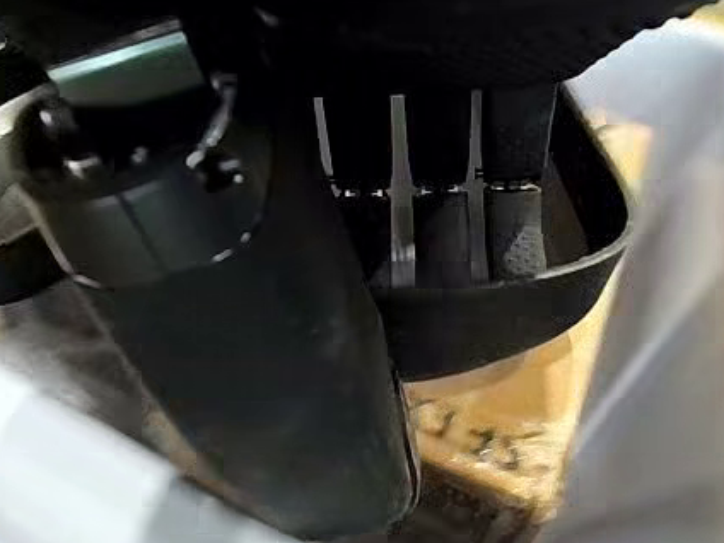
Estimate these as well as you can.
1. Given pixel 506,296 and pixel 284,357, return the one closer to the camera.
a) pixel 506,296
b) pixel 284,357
b
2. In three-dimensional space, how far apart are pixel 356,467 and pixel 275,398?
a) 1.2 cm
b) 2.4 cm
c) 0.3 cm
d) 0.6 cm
b
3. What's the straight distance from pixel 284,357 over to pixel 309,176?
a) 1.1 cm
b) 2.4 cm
b
